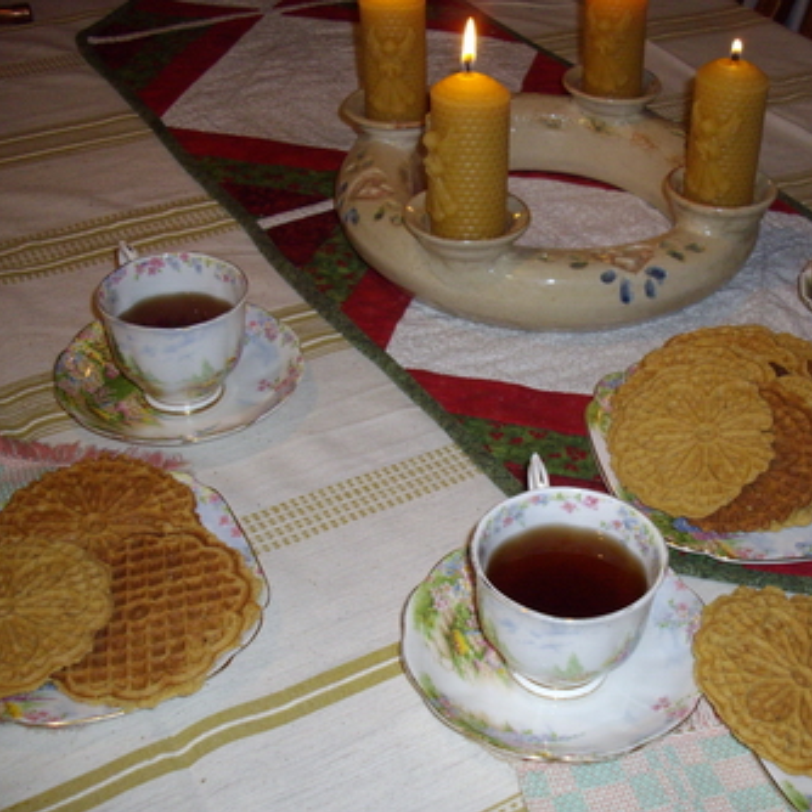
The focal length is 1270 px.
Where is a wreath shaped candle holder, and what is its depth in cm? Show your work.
Pixel: (526, 268)
Edges: (336, 205), (754, 229)
Span in pixels = √((754 − 336)² + (229 − 205)²) = 419 px
Actual span ≈ 28.8 cm
Distance = focal length × actual span ÷ span in pixels = 1270 × 28.8 ÷ 419 = 87.3 cm
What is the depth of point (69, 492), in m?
0.689
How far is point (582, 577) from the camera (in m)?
0.632
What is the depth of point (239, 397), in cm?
80.4
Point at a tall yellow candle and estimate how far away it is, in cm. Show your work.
Pixel: (467, 154)
Edges: (465, 239), (470, 20)
Span in pixels = √((470 − 465)² + (239 − 20)²) = 219 px
Actual span ≈ 13.7 cm
Distance = focal length × actual span ÷ span in pixels = 1270 × 13.7 ÷ 219 = 79.4 cm
